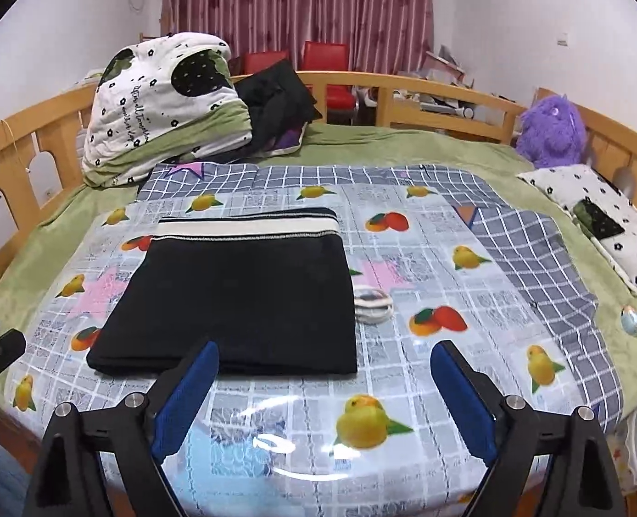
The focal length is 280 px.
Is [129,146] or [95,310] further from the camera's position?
[129,146]

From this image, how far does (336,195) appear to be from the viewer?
590 mm

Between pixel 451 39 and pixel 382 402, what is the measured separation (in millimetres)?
2792

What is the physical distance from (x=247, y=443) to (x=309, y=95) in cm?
91.1

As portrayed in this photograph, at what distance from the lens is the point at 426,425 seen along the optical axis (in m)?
0.234

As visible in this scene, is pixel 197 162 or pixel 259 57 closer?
pixel 197 162

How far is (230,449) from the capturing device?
0.707 ft

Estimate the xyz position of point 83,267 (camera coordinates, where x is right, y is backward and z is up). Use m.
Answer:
(-0.472, -0.423, -0.014)

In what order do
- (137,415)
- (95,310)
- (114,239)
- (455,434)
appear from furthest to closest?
(114,239), (95,310), (455,434), (137,415)

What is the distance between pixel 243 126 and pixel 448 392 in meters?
0.816

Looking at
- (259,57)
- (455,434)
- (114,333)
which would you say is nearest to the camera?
(455,434)

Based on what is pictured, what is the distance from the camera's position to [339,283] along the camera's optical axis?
1.111ft

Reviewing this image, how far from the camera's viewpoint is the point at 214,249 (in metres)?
0.388

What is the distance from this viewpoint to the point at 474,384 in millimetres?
77

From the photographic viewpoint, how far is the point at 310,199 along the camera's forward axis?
57.7cm

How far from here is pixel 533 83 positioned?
3.237 feet

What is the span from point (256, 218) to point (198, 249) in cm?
9.9

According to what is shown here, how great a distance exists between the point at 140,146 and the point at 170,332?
693mm

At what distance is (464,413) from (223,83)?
89.0 cm

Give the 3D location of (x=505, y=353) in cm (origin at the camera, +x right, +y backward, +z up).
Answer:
(23.6, -28.6, -11.9)

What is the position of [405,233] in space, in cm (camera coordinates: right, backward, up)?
(15.9, -50.1, 4.7)

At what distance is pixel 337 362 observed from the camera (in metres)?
0.280

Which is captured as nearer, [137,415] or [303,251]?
[137,415]
